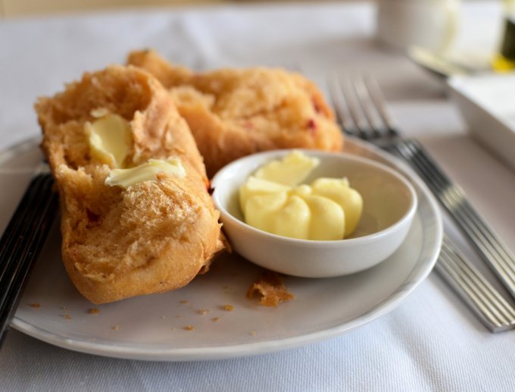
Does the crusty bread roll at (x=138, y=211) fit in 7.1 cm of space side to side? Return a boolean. true
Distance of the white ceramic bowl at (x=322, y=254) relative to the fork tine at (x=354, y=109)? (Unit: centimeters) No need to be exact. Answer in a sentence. As the crow flies, the fork tine at (x=354, y=109) to the white ceramic bowl at (x=322, y=254) is 19 cm.
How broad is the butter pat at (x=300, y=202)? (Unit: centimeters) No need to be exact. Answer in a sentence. A grasp on the butter pat at (x=300, y=202) requires a jaw opening of about 3 cm.
